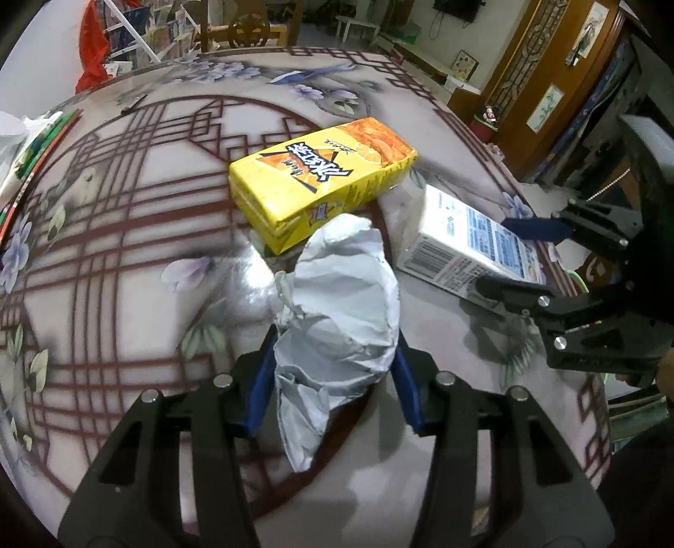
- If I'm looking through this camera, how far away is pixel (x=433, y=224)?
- The camera is 14.3 centimeters from pixel (x=433, y=224).
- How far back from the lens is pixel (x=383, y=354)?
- It's roughly 8.9 centimeters from the lens.
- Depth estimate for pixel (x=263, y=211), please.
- It's roughly 13.3 centimeters from the lens.
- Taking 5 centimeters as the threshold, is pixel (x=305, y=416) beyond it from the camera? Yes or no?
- yes
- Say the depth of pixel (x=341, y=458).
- About 11.1 centimeters from the camera.
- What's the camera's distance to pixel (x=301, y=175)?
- Approximately 14.6 centimeters.
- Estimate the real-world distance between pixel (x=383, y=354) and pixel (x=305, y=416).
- ~3.6 centimeters
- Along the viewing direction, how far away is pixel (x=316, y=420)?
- About 7.8 centimeters.
